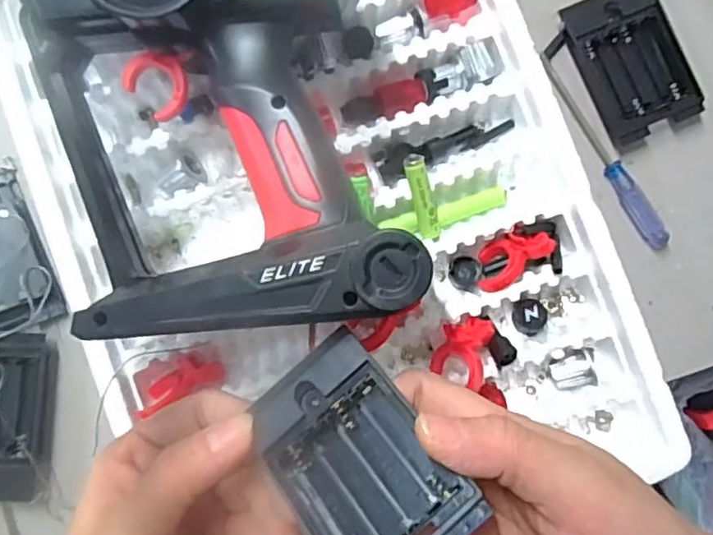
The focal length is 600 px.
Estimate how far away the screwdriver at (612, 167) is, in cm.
33.3
